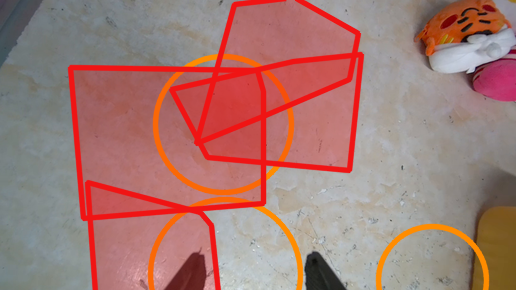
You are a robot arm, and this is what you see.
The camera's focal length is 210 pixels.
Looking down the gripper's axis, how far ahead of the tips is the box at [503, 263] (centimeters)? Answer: 11 cm
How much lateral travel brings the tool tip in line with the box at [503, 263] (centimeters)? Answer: Right: 31 cm
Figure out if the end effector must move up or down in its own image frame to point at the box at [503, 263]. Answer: Down
